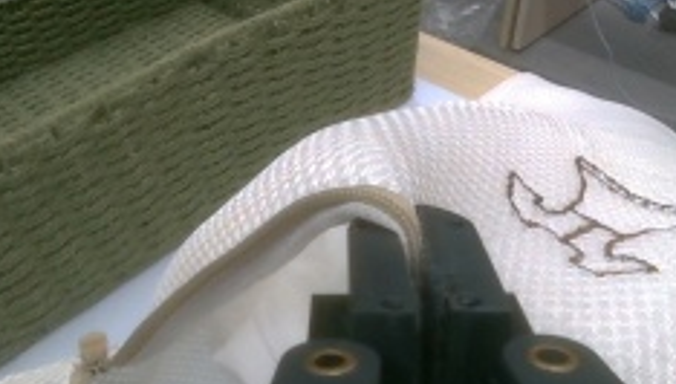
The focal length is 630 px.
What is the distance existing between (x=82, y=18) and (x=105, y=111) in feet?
0.898

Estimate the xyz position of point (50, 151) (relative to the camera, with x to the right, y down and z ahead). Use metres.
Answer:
(-0.130, -0.018, 0.286)

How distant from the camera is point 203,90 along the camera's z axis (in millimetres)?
338

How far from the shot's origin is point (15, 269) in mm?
297

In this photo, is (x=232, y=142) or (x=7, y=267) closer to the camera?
(x=7, y=267)

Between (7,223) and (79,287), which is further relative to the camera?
(79,287)

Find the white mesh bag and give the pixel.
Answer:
(674,304)

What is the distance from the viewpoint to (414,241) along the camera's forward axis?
0.341 feet

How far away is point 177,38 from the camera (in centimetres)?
56.1

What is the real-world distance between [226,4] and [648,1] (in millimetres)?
1915

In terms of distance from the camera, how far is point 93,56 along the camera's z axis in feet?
1.757

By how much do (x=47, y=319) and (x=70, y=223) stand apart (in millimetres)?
54

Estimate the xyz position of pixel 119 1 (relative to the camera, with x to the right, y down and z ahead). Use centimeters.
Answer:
(-18.7, -16.4, 54.7)

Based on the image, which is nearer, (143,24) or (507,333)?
(507,333)

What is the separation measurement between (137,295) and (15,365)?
0.221ft

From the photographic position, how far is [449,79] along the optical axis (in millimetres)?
525

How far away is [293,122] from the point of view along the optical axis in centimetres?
40.0

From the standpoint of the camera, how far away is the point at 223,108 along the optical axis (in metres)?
0.352
